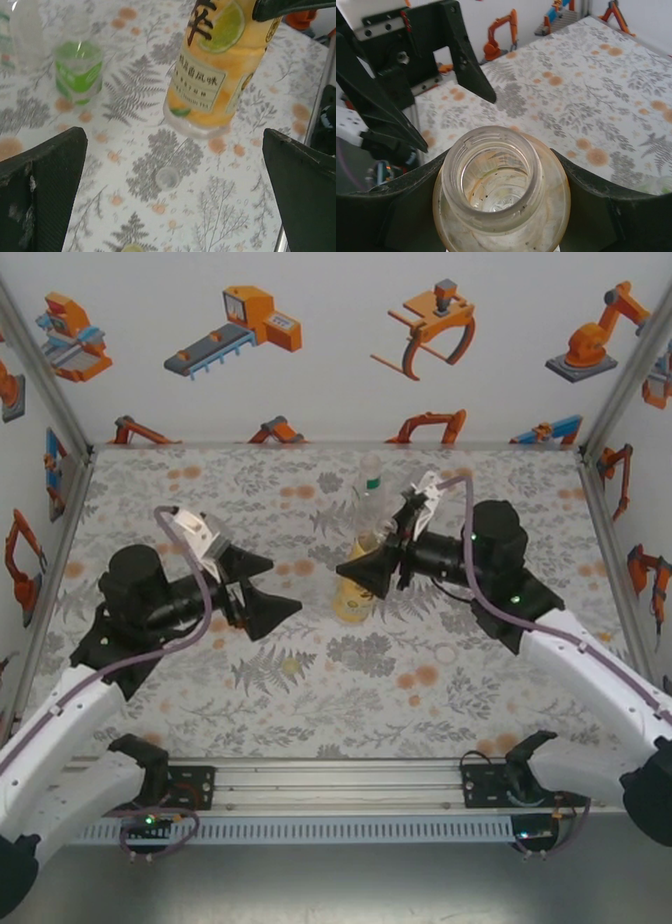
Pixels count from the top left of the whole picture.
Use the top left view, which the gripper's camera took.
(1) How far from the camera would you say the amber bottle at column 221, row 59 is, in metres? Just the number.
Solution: 0.198
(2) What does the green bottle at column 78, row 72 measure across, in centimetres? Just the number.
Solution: 6.1
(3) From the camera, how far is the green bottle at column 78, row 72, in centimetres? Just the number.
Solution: 37.0
